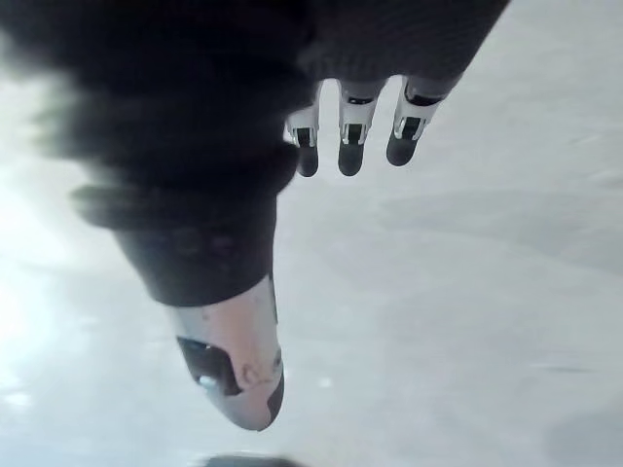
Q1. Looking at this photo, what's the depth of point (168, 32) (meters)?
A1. 0.03 meters

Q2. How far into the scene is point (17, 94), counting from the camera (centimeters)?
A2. 17 centimeters

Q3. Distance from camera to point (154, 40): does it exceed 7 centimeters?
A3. no

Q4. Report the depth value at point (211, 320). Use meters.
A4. 0.06 meters

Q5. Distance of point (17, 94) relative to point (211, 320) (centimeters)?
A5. 22 centimeters

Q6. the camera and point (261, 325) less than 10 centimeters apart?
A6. yes

